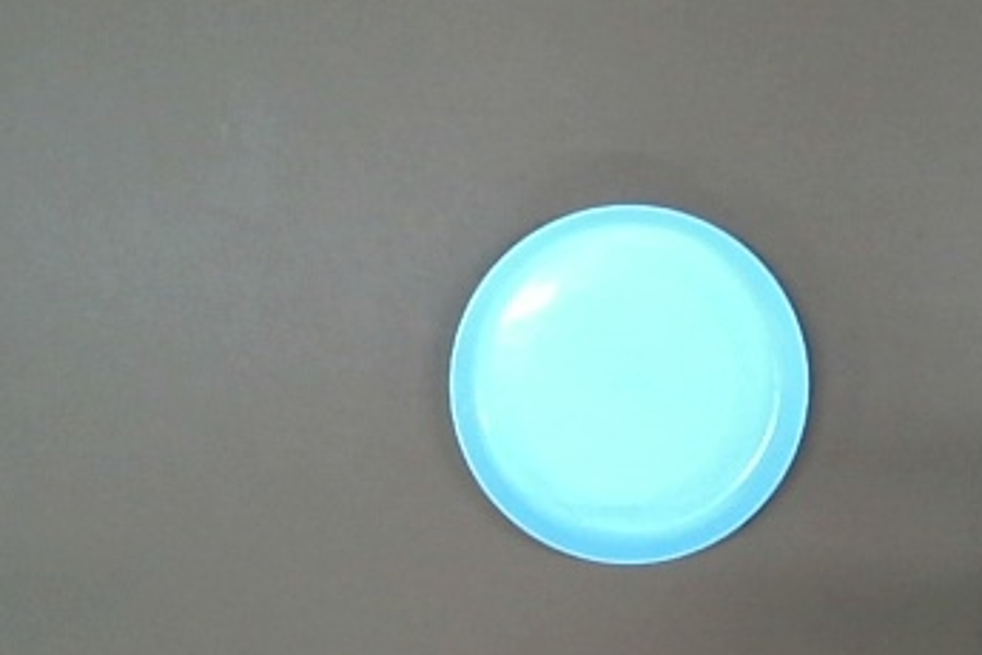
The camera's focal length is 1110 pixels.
The light blue plate measures 0.185 m across.
The light blue plate sits 0.584 m from the camera.
